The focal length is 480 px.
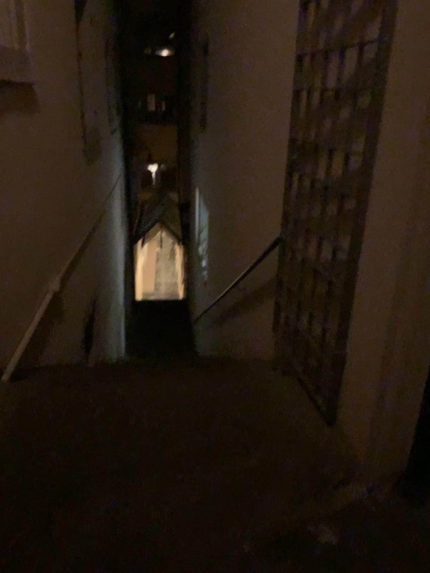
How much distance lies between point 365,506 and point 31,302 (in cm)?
253

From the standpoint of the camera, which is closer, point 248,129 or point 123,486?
point 123,486

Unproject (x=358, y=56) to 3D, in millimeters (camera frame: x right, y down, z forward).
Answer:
(529, -822, 1745)

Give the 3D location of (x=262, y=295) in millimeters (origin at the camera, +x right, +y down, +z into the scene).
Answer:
(397, 126, 3943)

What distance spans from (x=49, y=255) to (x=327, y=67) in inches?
105

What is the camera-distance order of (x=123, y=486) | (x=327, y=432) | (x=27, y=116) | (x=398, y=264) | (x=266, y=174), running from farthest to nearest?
(x=266, y=174), (x=27, y=116), (x=327, y=432), (x=123, y=486), (x=398, y=264)

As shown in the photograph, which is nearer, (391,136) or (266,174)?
(391,136)

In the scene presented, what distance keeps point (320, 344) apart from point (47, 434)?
127 centimetres

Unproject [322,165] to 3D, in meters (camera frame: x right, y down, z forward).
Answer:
(0.49, -0.51, 2.13)

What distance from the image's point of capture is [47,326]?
3863 millimetres

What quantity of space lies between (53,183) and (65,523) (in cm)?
299

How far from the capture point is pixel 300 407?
7.42 feet

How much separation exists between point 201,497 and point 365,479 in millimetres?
620

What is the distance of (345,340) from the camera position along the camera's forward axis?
1914mm

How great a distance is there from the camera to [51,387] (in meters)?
2.35

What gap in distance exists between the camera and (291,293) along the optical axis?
2.53m

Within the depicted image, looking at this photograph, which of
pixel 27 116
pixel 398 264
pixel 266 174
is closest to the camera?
pixel 398 264

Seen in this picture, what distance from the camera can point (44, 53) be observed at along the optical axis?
3.59 metres

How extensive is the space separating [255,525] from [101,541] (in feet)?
1.69

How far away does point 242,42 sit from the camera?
157 inches

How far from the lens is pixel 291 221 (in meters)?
2.52

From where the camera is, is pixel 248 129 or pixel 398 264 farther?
pixel 248 129

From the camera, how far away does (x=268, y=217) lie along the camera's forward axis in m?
3.77
